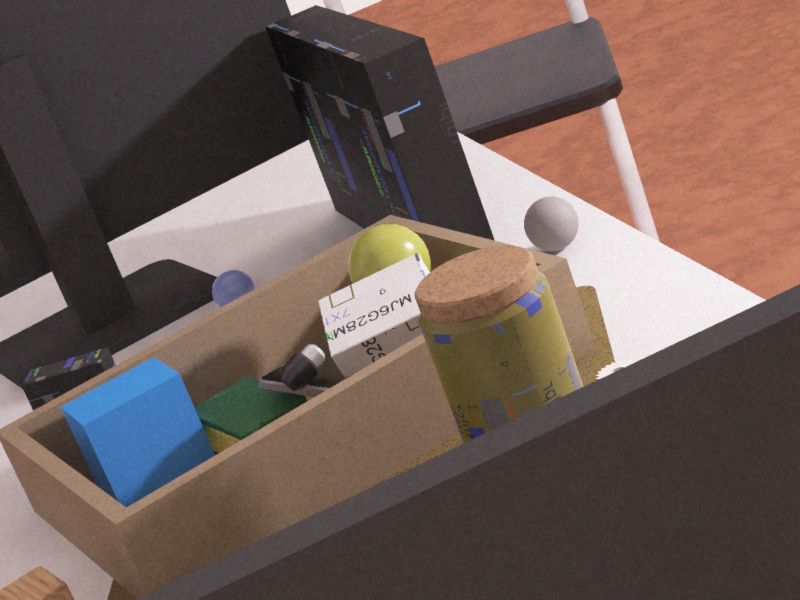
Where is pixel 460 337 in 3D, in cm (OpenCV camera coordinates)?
(3.8, 2.3, 106.8)

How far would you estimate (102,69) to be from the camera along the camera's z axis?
1644 mm

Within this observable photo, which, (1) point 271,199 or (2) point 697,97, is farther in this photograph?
(2) point 697,97

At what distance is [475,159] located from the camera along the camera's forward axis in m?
1.773

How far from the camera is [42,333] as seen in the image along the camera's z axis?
67.28 inches

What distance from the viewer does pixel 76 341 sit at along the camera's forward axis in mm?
1652

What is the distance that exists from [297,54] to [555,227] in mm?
340

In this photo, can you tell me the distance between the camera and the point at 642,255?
1400 millimetres

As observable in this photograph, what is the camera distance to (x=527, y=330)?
42.10 inches

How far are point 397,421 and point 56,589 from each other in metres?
0.258

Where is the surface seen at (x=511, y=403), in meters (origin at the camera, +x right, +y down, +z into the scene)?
(0.070, 0.065, 1.081)

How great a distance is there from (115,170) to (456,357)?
2.257 feet

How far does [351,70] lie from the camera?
4.827 ft

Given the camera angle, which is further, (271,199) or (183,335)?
(271,199)

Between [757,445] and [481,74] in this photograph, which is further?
[481,74]

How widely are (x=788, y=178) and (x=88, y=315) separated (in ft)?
6.013

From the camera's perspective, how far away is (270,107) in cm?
173.8

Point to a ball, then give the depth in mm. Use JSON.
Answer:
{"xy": [231, 286], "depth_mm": 1577}
